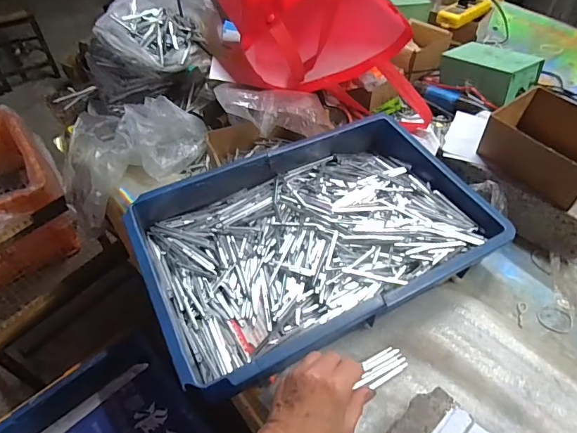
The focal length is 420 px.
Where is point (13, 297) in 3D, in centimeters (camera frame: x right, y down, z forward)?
(-68.1, 20.1, 107.1)

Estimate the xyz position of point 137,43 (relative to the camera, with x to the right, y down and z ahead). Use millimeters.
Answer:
(-246, -284, 685)

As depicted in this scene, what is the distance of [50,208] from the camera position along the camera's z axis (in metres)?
0.934

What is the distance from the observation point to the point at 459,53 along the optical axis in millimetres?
759

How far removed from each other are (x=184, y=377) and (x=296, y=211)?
0.265 metres

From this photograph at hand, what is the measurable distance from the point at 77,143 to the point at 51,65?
48.38 inches

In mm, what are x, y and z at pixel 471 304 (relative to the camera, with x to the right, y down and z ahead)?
(226, 109, 507)

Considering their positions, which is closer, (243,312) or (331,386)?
(331,386)

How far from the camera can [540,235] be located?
56.3 cm

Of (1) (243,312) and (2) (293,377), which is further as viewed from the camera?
(1) (243,312)

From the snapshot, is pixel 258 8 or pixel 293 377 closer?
pixel 293 377

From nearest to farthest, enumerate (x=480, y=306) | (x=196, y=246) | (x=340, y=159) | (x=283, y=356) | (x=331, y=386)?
1. (x=331, y=386)
2. (x=283, y=356)
3. (x=480, y=306)
4. (x=196, y=246)
5. (x=340, y=159)

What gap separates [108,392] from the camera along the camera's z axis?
71.7 cm

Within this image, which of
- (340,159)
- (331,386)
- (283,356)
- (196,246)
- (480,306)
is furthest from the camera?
(340,159)

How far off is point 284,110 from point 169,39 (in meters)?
0.256

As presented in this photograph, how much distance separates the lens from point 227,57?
763 millimetres

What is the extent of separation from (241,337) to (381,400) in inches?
6.79

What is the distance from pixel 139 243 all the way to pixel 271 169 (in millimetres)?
212

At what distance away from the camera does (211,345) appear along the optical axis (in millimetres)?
479

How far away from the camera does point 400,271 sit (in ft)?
1.720

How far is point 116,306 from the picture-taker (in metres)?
1.066

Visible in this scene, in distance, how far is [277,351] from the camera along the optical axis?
1.378ft

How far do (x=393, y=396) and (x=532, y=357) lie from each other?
0.166 m
